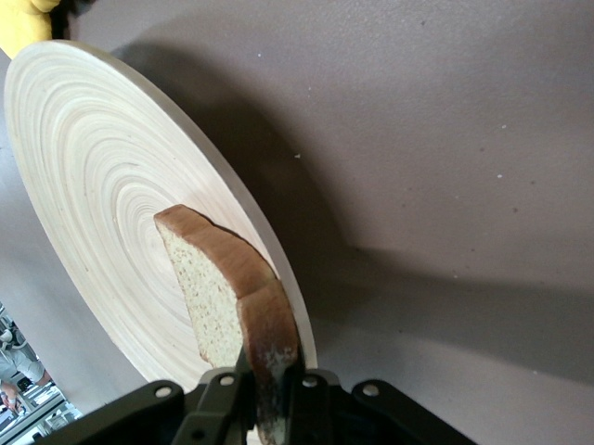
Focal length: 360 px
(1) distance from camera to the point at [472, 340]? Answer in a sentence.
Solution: The range from the camera to the point at [472, 340] is 15.8 centimeters.
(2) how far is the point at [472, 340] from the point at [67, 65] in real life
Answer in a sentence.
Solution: As the crow flies, the point at [67, 65] to the point at [472, 340] is 24.0 centimeters.
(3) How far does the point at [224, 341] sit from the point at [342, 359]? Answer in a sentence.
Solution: A string stretched from the point at [342, 359] to the point at [224, 341] would measure 8.4 centimeters.
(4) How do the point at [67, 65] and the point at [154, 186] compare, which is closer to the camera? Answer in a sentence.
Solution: Weighing the point at [67, 65] against the point at [154, 186] for camera distance, the nearer is the point at [67, 65].
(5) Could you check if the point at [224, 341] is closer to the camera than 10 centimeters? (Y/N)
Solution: N
